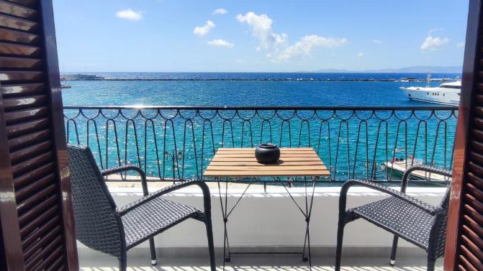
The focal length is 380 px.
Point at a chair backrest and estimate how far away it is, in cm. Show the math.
Location: (94, 204)
Opposite edges: (73, 145), (109, 253)
Apparent span = √((109 - 73)² + (253 - 145)²) = 114 px
True span ≈ 49.7 cm
Depth = focal length · true span / apparent span = 380 · 49.7 / 114 = 165.7 cm
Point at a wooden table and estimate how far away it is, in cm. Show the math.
Location: (278, 170)
Opposite edges: (206, 170), (315, 193)
Apparent span = √((315 - 206)² + (193 - 170)²) = 111 px
True span ≈ 54.3 cm
Depth = focal length · true span / apparent span = 380 · 54.3 / 111 = 185.9 cm
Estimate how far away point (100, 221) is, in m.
1.693
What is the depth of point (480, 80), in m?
1.347
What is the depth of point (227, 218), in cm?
209.7
